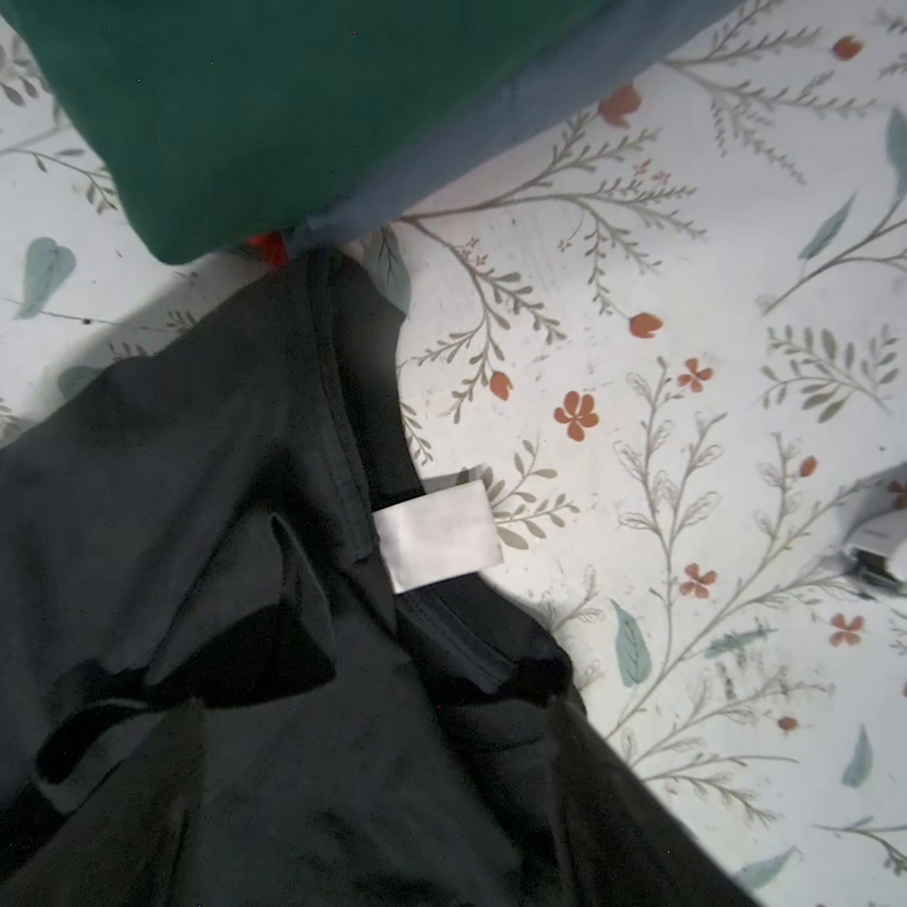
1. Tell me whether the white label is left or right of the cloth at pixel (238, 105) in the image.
right
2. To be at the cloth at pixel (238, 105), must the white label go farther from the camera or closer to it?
closer
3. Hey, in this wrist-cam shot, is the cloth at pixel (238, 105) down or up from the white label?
up
